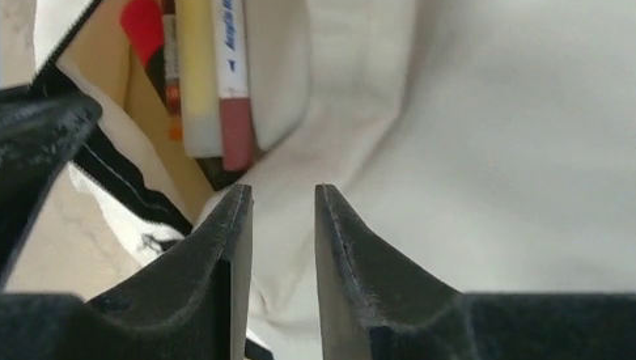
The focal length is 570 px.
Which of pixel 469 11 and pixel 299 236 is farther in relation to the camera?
pixel 299 236

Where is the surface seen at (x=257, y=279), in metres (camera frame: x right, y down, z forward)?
(-0.024, 0.039, 0.228)

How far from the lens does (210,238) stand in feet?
0.340

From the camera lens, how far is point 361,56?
0.639ft

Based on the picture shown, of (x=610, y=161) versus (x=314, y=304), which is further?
(x=314, y=304)

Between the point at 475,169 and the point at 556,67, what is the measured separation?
43mm

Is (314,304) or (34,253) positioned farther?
(34,253)

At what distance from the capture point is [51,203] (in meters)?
0.498

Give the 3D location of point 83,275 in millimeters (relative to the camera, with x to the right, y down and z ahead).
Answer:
(-202, 81, 483)

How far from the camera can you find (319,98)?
0.217m

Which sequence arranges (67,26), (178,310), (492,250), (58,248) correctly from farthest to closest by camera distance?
(58,248) > (492,250) > (67,26) > (178,310)

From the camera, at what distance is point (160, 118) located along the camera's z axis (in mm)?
276

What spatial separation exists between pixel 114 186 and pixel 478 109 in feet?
0.435

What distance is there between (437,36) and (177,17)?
11.9 cm

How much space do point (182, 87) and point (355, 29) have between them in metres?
0.095

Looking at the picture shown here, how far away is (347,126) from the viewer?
21.1cm

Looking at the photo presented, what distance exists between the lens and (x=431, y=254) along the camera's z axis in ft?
0.694

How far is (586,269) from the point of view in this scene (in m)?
0.182

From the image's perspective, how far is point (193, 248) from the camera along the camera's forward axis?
0.327 feet

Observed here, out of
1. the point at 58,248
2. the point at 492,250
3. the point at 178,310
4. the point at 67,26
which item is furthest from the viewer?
the point at 58,248

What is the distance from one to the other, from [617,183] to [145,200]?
6.36 inches

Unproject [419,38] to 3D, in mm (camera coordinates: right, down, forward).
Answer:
(34, -47, 189)

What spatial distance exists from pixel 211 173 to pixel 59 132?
0.084 m
